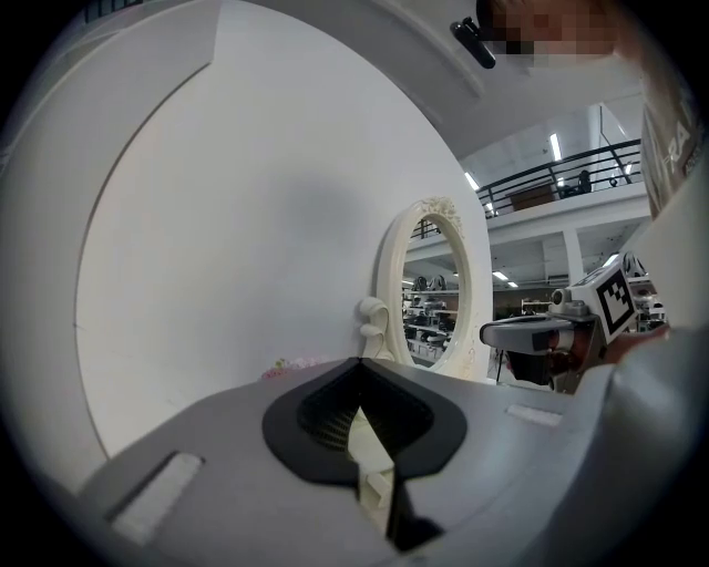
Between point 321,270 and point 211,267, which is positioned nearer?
point 211,267

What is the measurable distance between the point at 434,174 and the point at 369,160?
43.4 centimetres

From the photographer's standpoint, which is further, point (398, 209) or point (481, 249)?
point (481, 249)

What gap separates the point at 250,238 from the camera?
29.4cm

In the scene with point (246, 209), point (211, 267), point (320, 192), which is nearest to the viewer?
point (211, 267)

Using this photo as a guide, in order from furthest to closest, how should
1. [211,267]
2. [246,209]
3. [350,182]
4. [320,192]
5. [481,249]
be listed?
[481,249] → [350,182] → [320,192] → [246,209] → [211,267]

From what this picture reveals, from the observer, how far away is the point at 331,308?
377mm

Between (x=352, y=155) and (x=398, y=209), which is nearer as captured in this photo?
(x=352, y=155)

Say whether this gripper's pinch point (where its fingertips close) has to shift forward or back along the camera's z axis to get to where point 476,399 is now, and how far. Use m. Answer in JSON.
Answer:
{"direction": "back", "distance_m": 0.064}

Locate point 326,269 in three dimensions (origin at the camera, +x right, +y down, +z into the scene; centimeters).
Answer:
(-6.6, -2.8, 37.5)

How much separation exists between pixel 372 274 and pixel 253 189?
0.348 meters

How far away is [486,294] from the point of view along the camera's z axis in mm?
852

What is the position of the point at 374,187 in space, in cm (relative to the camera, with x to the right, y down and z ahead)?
(6.1, -29.0, 47.1)

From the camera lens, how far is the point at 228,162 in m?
0.266

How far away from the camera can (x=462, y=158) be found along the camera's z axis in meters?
3.093

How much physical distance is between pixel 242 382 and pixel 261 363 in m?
0.056

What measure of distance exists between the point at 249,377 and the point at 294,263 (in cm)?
24.8

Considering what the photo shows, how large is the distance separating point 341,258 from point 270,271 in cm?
16.5

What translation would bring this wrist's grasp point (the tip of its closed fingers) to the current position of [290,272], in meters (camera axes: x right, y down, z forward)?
(-0.141, -0.072, 0.223)

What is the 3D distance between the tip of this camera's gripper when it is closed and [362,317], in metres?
0.310

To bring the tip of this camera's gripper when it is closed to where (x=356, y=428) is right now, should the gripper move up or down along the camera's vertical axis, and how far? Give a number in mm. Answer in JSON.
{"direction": "down", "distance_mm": 316}

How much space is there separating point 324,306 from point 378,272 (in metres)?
0.165

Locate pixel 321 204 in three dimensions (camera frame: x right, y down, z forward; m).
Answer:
(-0.081, -0.188, 0.378)

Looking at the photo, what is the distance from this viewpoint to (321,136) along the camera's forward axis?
0.387m

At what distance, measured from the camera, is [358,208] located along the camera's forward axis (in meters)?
0.432

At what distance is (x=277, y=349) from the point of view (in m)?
0.306

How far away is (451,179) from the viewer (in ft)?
2.645
